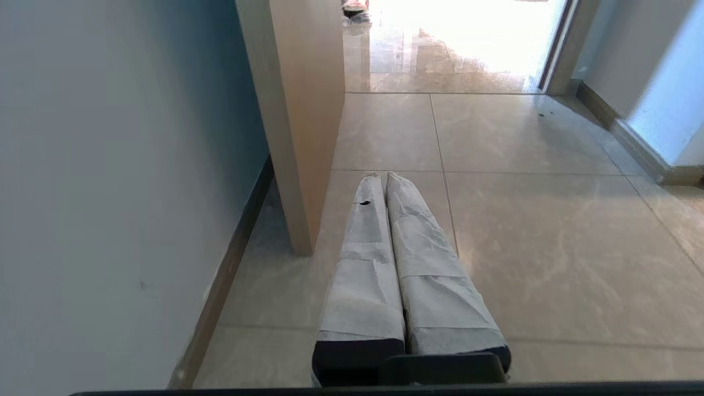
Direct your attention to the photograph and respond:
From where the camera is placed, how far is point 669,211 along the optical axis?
1.067m

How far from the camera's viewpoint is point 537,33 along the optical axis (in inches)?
89.43

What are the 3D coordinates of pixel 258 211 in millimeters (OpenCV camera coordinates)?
(-287, 23, 1110)

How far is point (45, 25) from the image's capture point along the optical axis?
40.4 centimetres

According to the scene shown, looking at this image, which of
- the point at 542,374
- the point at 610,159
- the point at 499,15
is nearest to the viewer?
the point at 542,374

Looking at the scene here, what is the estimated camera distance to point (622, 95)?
1.336 meters

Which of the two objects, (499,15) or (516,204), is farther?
(499,15)

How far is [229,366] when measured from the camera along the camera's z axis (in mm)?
762

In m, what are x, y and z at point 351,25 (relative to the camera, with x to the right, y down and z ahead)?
(-0.002, -1.243, 2.495)

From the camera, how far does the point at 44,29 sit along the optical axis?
40.4 cm

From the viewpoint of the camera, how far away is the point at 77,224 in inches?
17.92

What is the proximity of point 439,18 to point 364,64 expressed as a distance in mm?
1009

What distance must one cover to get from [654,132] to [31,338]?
5.308 ft

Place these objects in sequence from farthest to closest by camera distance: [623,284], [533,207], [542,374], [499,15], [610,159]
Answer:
[499,15] > [610,159] > [533,207] > [623,284] > [542,374]

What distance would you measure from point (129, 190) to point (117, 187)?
0.025 metres

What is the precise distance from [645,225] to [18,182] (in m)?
1.361

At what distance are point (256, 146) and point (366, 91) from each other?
80.2 centimetres

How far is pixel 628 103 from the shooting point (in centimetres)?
130.3

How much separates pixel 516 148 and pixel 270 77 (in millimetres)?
1023

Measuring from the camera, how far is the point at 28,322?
39.7cm

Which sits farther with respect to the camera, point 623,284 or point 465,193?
point 465,193

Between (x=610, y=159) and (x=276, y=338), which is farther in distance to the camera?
(x=610, y=159)

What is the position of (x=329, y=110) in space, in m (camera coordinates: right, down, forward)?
(-0.077, -0.314, 1.214)
